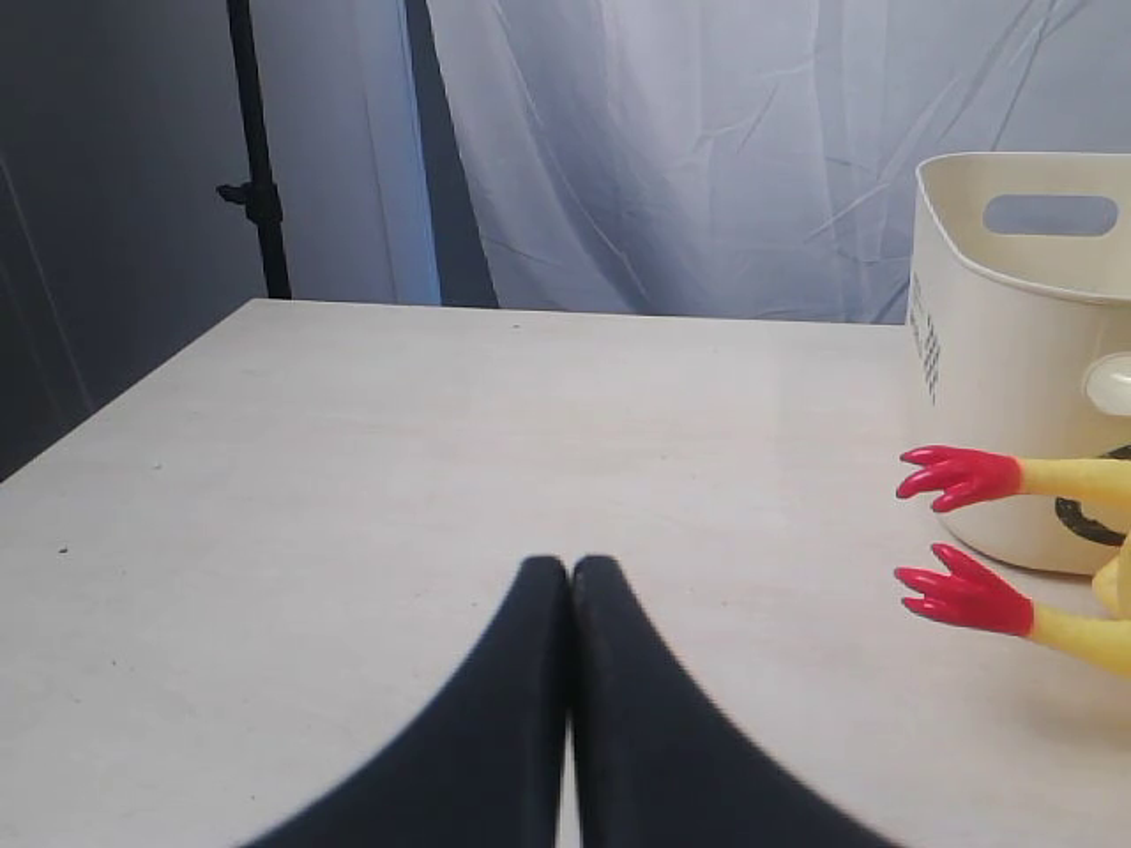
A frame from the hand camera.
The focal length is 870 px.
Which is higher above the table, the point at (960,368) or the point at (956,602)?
point at (960,368)
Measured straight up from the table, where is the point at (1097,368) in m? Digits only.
0.117
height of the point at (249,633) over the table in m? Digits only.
0.000
